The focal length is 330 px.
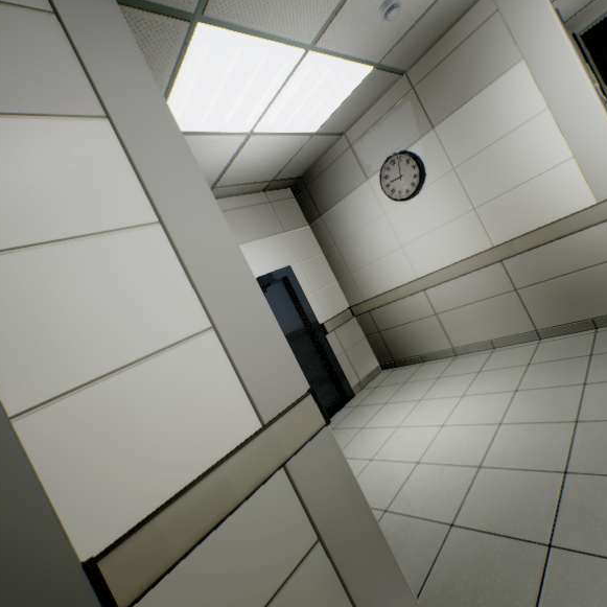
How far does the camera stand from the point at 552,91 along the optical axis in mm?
2866

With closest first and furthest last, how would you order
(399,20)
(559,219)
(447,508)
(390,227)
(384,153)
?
(447,508)
(399,20)
(559,219)
(384,153)
(390,227)

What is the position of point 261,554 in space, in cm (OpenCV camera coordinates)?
(-16, 94, 128)

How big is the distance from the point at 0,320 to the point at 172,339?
0.51 metres

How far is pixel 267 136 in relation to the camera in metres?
3.54

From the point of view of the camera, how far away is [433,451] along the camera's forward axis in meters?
2.68

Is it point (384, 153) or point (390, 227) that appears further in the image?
point (390, 227)

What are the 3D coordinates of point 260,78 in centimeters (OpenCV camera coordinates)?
(-34, -180, 266)

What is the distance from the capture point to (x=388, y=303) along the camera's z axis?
15.7 ft

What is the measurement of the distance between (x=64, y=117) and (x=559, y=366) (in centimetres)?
384

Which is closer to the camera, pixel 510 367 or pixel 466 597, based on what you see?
pixel 466 597

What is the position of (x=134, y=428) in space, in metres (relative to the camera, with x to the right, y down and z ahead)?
(-0.57, 0.43, 1.16)

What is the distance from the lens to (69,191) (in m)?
1.26

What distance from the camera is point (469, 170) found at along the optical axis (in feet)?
11.6

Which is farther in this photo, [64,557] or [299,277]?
[299,277]

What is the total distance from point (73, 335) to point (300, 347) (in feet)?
12.0

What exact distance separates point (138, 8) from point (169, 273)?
1.50m

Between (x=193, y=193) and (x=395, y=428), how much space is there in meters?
2.88

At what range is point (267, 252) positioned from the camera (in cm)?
471

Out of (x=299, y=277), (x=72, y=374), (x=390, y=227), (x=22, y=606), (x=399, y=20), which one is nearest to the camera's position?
(x=22, y=606)

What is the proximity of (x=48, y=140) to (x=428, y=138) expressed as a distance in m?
3.62

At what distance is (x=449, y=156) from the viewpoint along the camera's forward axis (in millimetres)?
3625

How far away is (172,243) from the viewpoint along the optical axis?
4.65ft
